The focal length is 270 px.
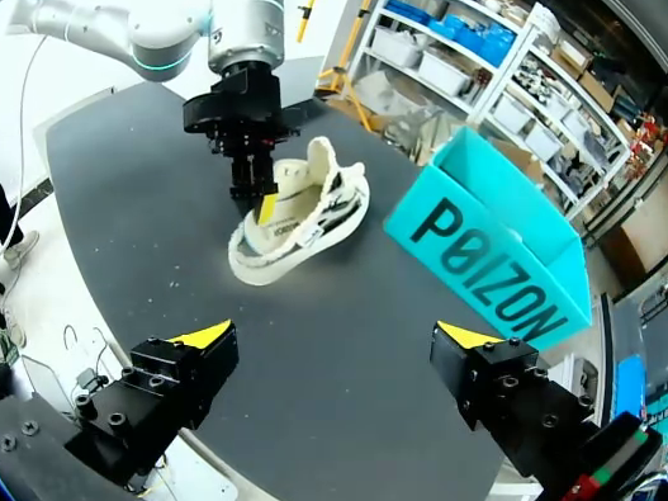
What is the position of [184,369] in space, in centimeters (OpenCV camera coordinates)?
(-4.4, 3.6, 6.5)

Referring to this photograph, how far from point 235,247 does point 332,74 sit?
223.8 cm

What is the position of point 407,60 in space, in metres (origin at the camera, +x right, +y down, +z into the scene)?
(0.603, -1.546, 1.728)

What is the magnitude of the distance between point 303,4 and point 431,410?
1779 mm

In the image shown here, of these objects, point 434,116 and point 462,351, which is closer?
point 462,351

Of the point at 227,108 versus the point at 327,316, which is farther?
the point at 327,316

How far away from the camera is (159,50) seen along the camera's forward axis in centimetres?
19.5

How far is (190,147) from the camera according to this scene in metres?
0.43

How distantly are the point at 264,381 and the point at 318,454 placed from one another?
0.357 ft

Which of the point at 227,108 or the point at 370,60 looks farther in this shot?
the point at 370,60

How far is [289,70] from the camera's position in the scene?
0.50 meters

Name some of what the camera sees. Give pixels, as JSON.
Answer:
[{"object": "shoe", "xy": [299, 218]}]

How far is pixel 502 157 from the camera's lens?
19.10 inches

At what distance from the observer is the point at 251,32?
20.9 cm

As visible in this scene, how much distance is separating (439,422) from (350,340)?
0.18 metres

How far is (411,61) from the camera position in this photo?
1766 mm

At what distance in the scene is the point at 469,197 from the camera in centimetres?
32.4

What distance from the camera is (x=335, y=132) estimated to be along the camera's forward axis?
592mm
